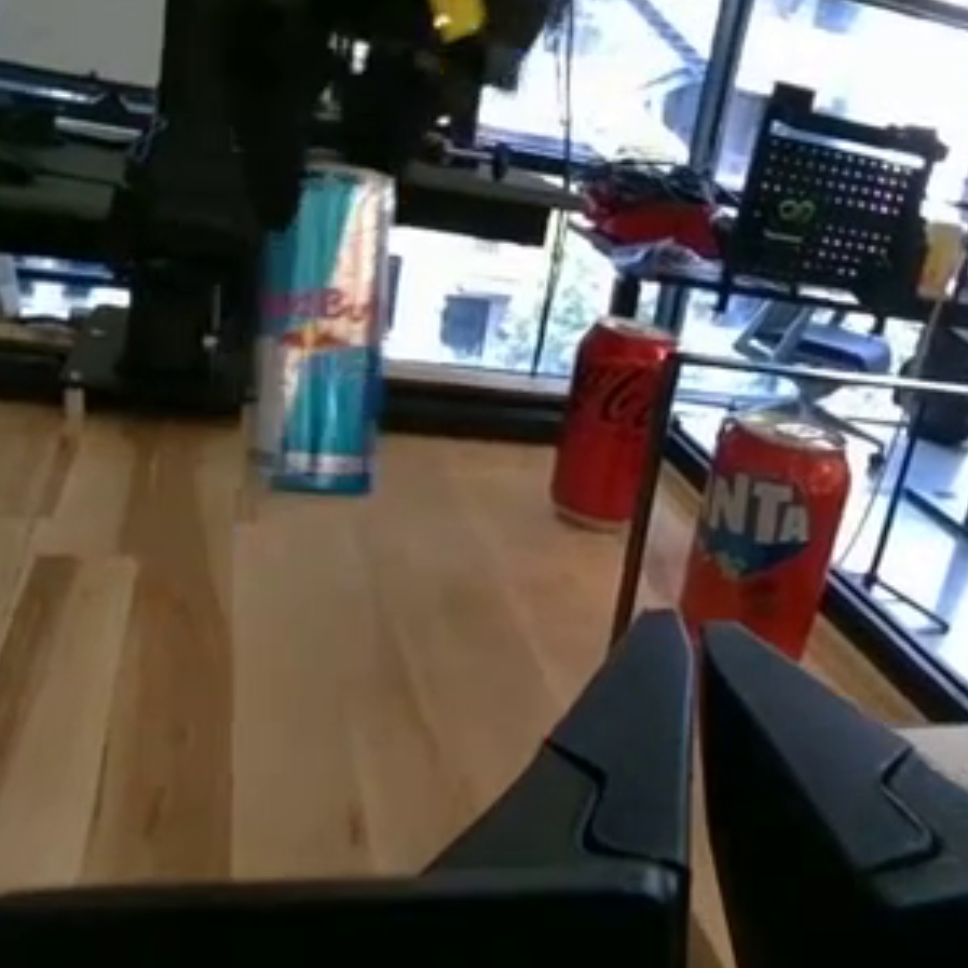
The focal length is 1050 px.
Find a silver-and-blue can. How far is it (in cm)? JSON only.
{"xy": [325, 260], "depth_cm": 42.2}
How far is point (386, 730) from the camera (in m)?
0.417
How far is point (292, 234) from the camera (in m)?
0.421
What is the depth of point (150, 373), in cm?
69.1
